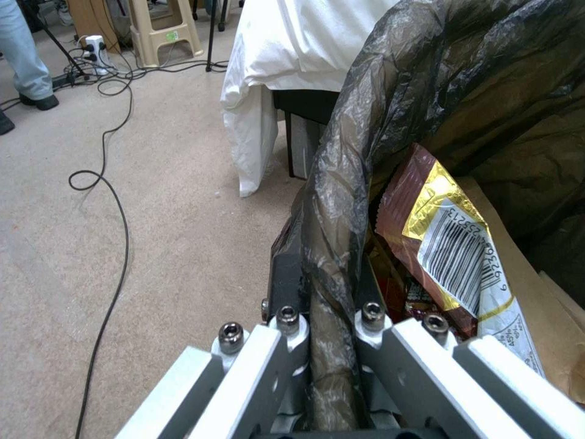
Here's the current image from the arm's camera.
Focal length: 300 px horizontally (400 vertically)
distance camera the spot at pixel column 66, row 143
Approximately 122.2 cm.
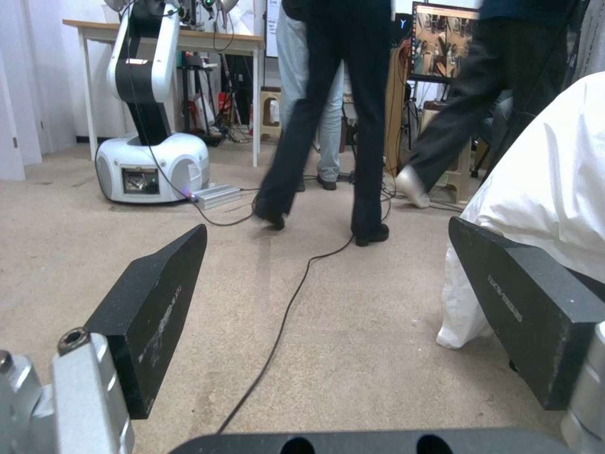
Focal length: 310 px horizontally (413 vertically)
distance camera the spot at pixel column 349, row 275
Approximately 110.6 cm.
